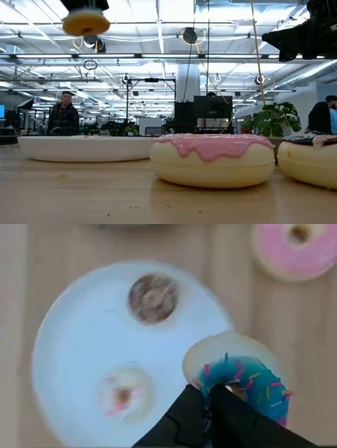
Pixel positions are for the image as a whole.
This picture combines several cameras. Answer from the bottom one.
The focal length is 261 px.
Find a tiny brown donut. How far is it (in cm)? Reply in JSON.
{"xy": [152, 297], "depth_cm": 25.4}
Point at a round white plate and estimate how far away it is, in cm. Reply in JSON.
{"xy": [79, 334], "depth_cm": 26.2}
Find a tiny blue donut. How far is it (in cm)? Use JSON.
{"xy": [244, 381], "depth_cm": 10.5}
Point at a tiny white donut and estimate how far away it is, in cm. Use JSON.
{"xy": [121, 393], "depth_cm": 25.7}
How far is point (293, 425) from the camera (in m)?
0.263
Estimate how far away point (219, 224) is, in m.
0.269
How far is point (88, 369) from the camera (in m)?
0.263
